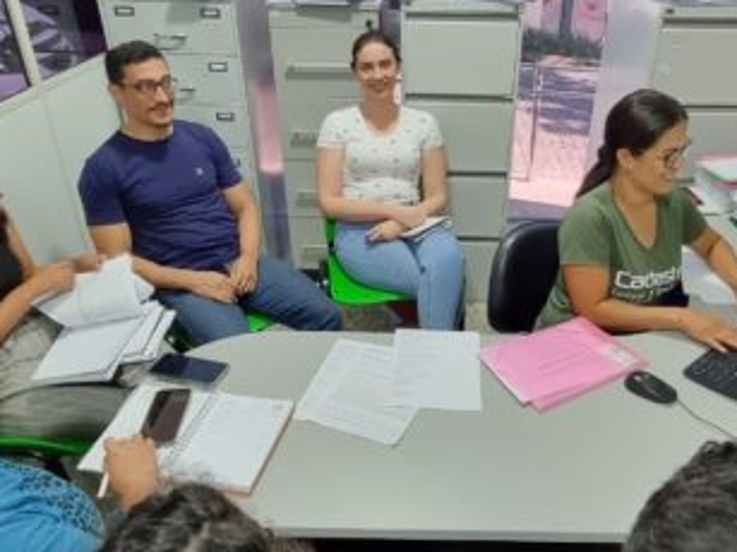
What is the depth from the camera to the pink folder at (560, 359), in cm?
148.7
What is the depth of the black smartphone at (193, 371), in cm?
145.9
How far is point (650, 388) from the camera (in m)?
1.40
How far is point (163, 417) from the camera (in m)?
1.30
